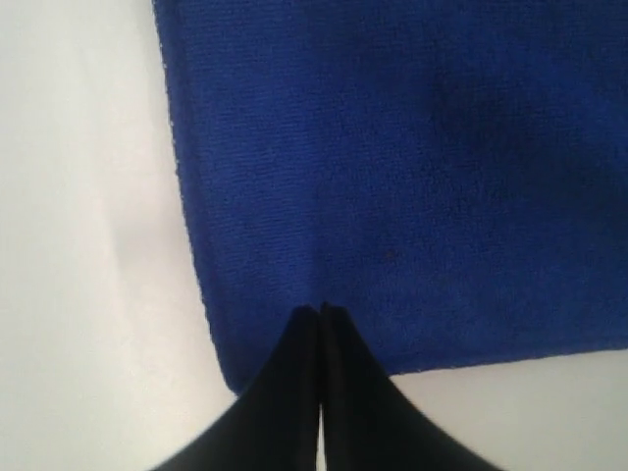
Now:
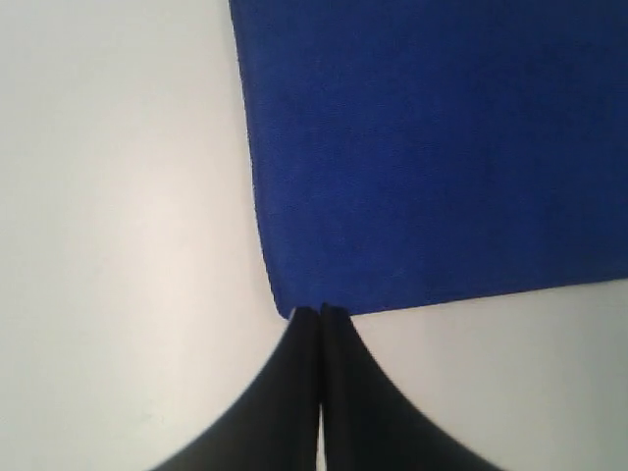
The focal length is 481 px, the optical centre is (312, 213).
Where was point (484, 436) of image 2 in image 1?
out of view
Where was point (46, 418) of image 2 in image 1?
out of view
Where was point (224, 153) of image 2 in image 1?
[118, 98]
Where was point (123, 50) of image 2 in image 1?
out of view
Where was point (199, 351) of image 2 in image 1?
[96, 454]
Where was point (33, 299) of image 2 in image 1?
out of view
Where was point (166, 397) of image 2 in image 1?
out of view
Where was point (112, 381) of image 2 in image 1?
out of view
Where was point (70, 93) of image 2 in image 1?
out of view
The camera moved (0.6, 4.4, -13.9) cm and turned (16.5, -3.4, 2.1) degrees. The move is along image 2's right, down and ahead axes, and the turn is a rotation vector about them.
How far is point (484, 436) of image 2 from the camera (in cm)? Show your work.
Same point in image 1: out of view, so can't triangulate
Estimated depth ≈ 26.2 cm
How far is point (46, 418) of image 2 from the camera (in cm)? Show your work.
Same point in image 1: out of view, so can't triangulate
Estimated depth ≈ 27.0 cm
